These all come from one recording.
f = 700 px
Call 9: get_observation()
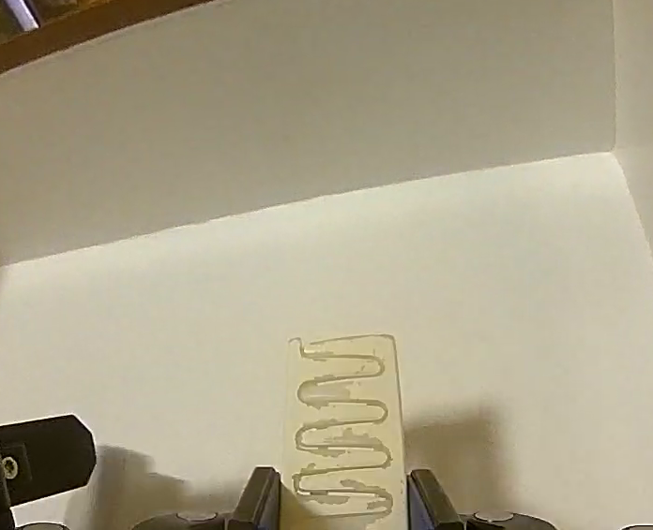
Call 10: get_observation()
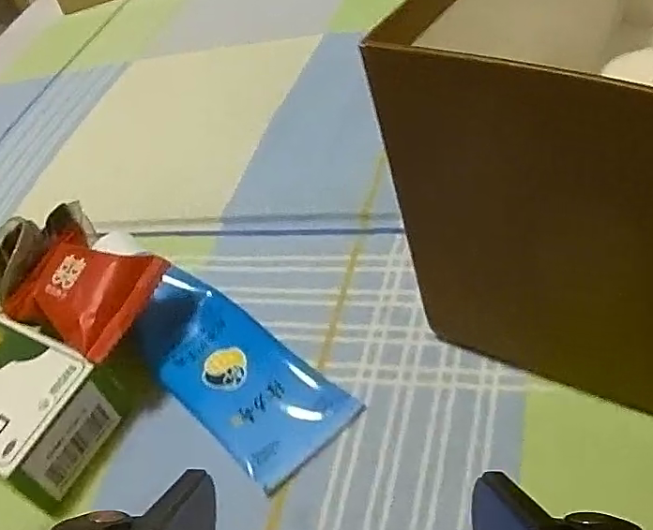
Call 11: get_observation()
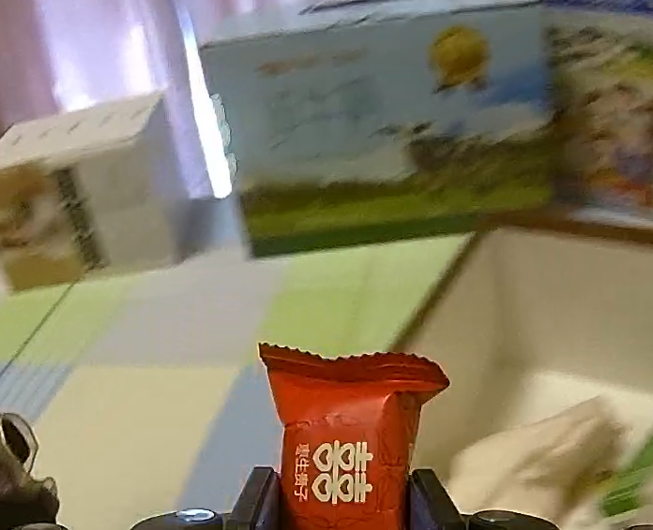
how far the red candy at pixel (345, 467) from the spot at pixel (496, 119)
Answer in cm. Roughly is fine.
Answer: 47 cm
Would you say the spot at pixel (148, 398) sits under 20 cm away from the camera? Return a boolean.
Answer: false
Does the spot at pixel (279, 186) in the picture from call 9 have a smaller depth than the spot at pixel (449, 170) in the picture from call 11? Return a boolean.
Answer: true
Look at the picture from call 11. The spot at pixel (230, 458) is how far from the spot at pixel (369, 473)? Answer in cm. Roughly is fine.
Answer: 32 cm
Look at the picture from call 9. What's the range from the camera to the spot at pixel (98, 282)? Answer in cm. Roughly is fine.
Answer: 32 cm
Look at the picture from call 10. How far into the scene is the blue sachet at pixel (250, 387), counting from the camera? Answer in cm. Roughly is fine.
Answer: 25 cm
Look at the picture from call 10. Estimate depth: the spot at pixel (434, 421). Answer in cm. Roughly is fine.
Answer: 23 cm
